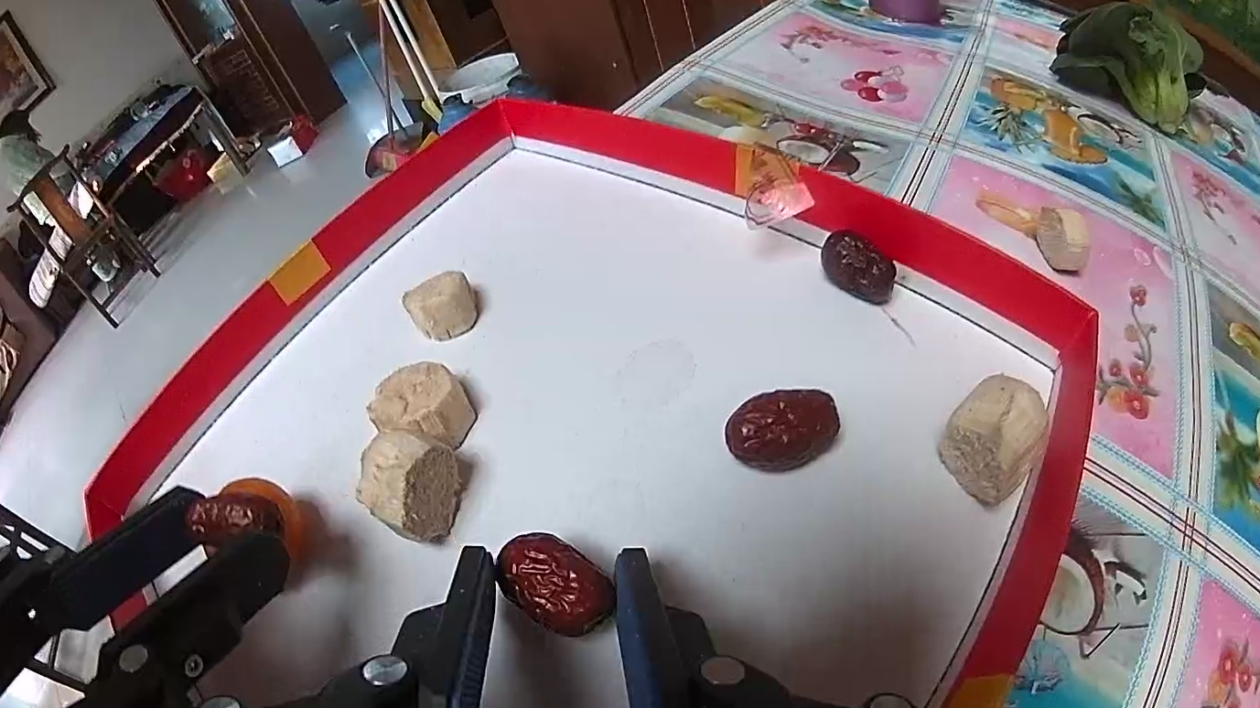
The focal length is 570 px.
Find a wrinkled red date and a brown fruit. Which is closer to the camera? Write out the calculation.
Wrinkled red date: at (547, 576), depth ≈ 11.8 cm
Brown fruit: at (857, 267), depth ≈ 15.0 cm
Comparison: 11.8 < 15.0
Closer: wrinkled red date
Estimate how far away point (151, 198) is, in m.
2.847
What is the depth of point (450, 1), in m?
1.547
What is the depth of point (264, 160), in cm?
288.7
